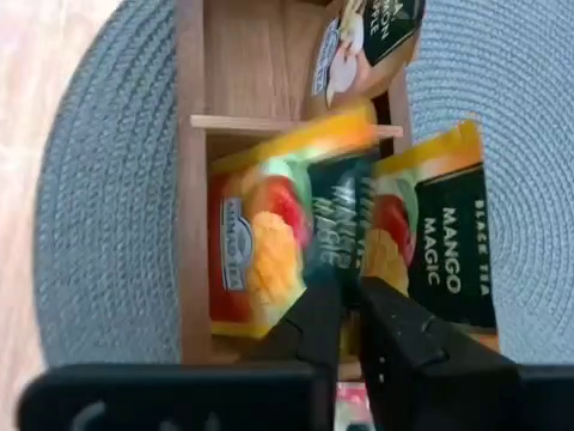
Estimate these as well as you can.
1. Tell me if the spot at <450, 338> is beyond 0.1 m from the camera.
No
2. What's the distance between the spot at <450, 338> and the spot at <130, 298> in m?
0.124
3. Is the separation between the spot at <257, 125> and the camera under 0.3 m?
Yes
